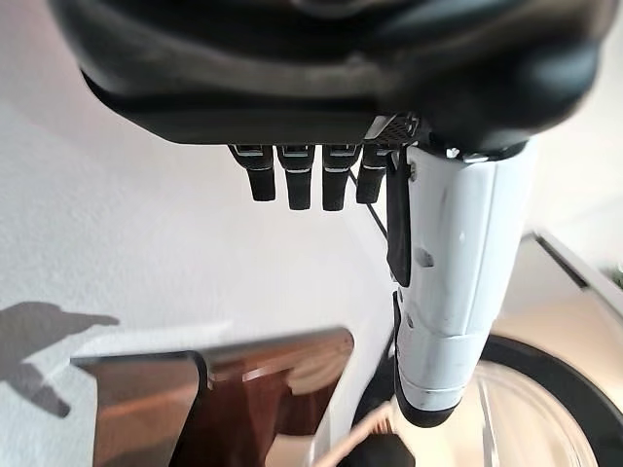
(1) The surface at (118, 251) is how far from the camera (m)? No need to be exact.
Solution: 0.53 m
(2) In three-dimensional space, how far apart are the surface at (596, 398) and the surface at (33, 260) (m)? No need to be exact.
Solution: 0.86 m
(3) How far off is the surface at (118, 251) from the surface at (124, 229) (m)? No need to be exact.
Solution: 0.04 m
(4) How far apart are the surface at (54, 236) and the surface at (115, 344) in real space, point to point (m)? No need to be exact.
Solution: 0.18 m
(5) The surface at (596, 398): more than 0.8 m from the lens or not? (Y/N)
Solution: N
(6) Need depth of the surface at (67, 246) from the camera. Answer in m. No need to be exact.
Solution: 0.48 m
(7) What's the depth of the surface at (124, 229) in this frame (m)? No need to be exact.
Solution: 0.55 m
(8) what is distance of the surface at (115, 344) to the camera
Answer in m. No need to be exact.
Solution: 0.48 m
